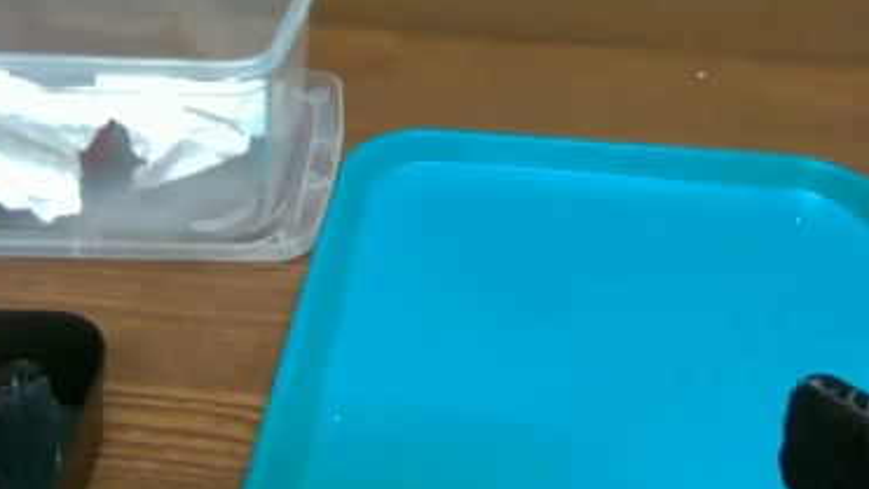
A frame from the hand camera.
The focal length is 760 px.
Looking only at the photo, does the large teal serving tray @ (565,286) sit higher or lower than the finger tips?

The large teal serving tray @ (565,286) is higher in the photo.

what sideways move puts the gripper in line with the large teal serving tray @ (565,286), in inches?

Roughly 2.6 in right for the large teal serving tray @ (565,286).

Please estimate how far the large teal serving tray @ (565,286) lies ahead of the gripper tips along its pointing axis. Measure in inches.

About 8.6 in along the axis.

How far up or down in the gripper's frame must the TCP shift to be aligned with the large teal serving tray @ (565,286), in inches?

The TCP, moving up or down in the end effector's frame to center on the large teal serving tray @ (565,286), needs to go 5.9 in down.

